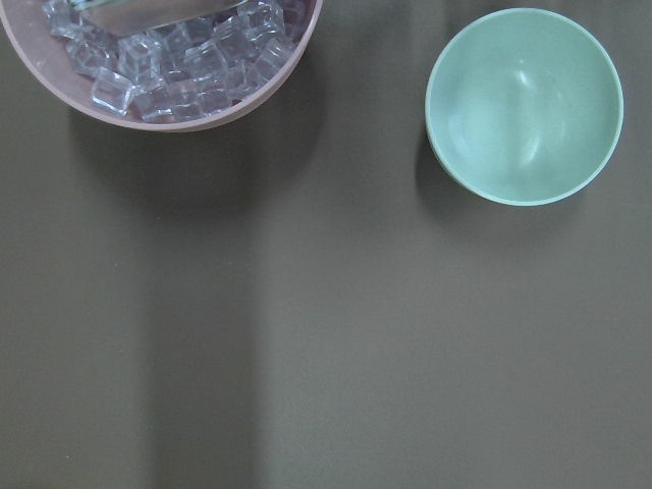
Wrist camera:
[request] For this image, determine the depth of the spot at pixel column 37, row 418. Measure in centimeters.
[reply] Close to 36.9 centimeters.
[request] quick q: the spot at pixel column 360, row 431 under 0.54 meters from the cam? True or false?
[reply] true
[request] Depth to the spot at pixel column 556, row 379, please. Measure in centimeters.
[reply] That's 37.3 centimeters.
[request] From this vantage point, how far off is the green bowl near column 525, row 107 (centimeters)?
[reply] Maybe 36.5 centimeters.
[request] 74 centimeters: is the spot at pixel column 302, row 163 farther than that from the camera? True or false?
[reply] false
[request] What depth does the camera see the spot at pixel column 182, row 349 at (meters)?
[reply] 0.370 meters or so.
